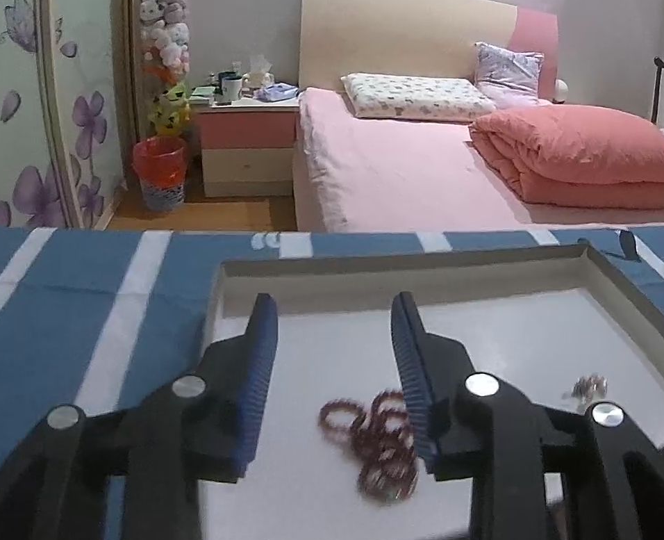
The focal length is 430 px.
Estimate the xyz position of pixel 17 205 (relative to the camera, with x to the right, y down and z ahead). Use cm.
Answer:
(-94.9, -15.3, 102.5)

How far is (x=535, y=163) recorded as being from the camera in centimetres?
109.8

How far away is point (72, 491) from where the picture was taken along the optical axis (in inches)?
2.18

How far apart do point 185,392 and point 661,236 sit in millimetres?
576

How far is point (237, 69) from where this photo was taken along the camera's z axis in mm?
1933

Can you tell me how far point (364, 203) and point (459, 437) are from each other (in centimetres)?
106.2

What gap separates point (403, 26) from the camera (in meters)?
1.850

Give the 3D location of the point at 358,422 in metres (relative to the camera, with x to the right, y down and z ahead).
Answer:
(0.015, 0.086, 0.230)

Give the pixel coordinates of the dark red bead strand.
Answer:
(378, 433)

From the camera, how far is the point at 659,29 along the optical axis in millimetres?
1991

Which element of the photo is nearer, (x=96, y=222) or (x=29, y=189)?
(x=29, y=189)

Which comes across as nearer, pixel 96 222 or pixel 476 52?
pixel 96 222

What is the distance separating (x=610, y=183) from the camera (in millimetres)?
1096

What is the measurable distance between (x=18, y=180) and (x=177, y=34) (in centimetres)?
105.4

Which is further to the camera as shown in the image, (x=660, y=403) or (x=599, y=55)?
(x=599, y=55)

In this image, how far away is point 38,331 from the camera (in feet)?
0.854

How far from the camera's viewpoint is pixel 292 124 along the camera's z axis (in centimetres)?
179.7

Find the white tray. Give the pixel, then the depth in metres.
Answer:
(643, 306), 0.280 metres

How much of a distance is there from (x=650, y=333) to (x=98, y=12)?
1.973 metres
